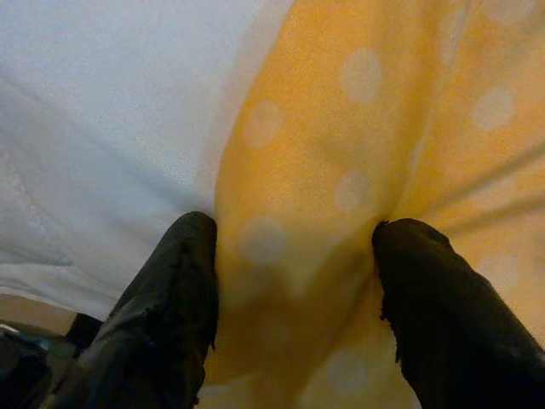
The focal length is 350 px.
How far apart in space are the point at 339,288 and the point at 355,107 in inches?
1.79

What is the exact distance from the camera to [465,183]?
0.095m

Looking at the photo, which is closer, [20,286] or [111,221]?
[111,221]

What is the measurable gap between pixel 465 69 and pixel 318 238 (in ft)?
0.180

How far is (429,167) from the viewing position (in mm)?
92

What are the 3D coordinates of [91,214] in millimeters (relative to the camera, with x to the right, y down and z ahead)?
(-54, 4, 105)

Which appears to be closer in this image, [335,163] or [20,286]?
[335,163]

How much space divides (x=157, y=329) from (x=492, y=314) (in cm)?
5.9

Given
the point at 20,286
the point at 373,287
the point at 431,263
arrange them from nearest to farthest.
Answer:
1. the point at 431,263
2. the point at 373,287
3. the point at 20,286

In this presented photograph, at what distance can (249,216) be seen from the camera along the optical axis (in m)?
0.084

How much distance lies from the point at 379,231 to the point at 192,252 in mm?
48

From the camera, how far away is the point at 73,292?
0.134 meters

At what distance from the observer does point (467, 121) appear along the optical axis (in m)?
0.090

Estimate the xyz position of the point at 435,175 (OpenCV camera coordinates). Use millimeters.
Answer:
(44, -7, 93)

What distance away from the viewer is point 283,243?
8.3cm

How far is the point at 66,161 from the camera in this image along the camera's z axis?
0.099m

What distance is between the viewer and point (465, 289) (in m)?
0.067

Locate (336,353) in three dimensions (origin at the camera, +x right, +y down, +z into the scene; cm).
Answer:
(1.8, 4.2, 9.5)

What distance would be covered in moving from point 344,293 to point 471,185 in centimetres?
4.6

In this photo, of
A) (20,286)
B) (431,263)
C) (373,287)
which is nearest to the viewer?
(431,263)

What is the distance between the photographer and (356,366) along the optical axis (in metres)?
0.096

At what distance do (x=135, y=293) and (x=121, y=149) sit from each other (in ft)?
0.155
